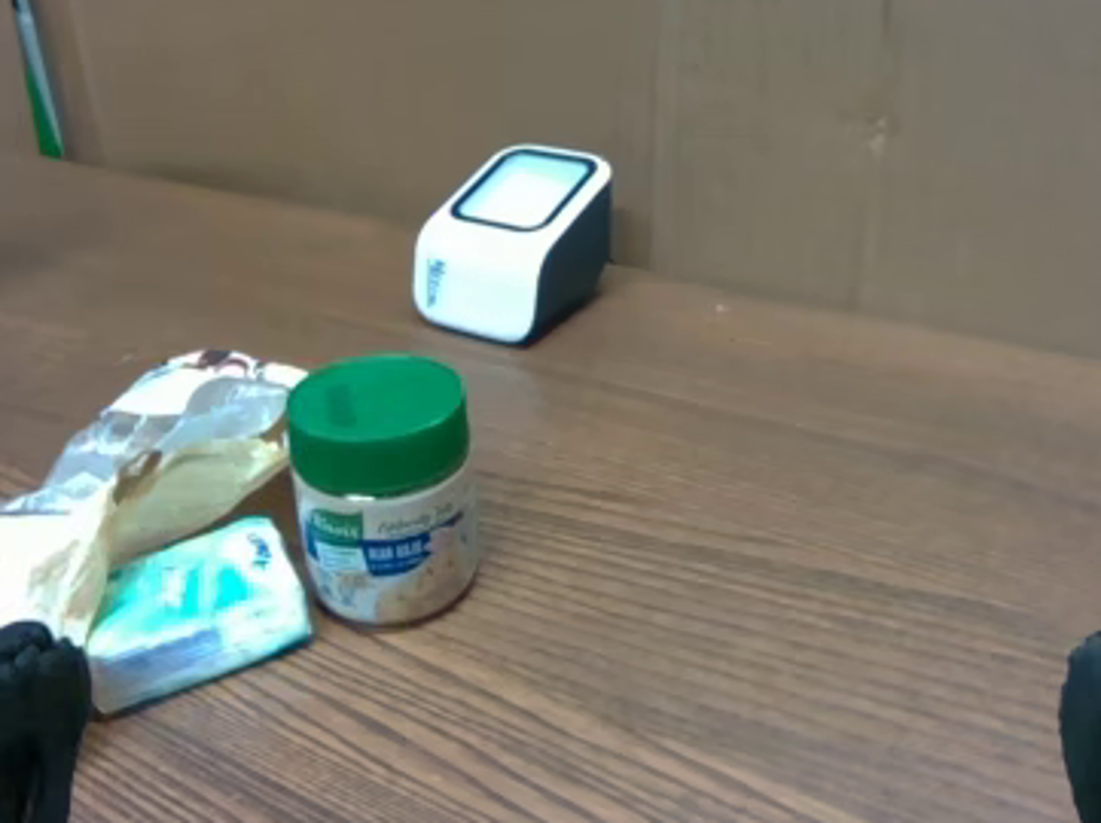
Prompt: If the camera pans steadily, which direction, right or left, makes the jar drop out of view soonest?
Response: Right.

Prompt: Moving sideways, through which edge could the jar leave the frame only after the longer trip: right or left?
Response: Right.

